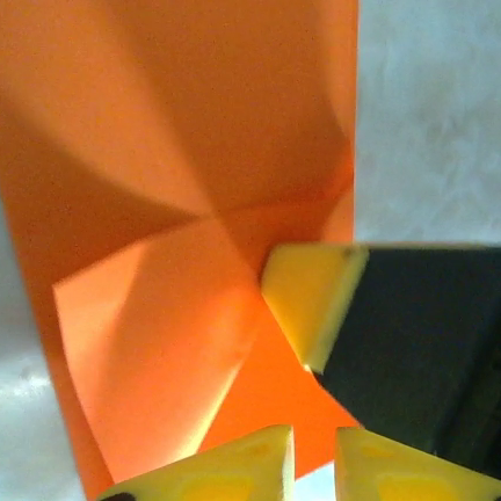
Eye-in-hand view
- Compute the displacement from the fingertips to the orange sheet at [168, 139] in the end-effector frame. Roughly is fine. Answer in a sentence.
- In the end effector's own frame, reaching the orange sheet takes a move of 4 centimeters to the left, 5 centimeters up and 4 centimeters forward.
